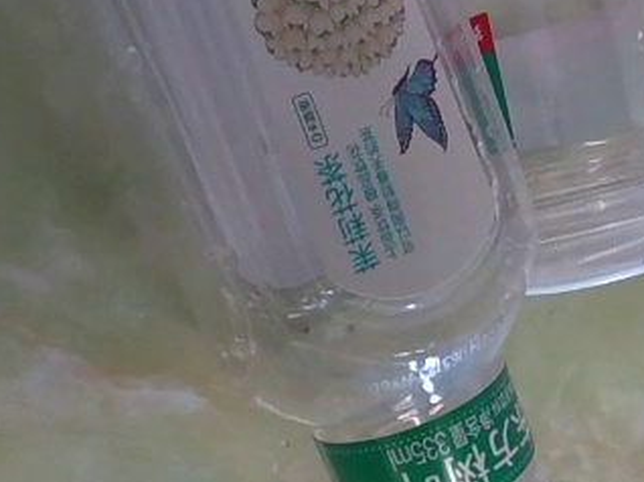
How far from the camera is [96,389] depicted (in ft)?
0.533

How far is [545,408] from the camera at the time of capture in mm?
198

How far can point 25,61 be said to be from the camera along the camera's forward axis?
0.532ft

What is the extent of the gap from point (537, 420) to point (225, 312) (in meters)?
0.103

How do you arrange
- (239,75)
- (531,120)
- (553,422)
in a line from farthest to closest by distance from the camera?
(553,422) → (531,120) → (239,75)

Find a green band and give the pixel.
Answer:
(426, 464)

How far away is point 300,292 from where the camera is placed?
121mm

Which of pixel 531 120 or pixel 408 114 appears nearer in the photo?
pixel 408 114

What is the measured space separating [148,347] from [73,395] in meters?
0.017

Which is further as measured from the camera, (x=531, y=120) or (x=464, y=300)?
(x=531, y=120)

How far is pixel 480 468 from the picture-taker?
13.7 cm

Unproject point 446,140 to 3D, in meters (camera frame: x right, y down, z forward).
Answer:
(0.020, -0.016, 0.126)

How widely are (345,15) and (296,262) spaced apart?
3.7cm

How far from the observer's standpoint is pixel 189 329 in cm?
16.9

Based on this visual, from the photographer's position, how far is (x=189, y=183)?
0.407 feet

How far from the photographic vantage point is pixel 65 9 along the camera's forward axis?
0.165 metres

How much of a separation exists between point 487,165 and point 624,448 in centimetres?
11.8

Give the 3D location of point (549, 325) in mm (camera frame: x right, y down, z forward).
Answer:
(59, 22, 200)
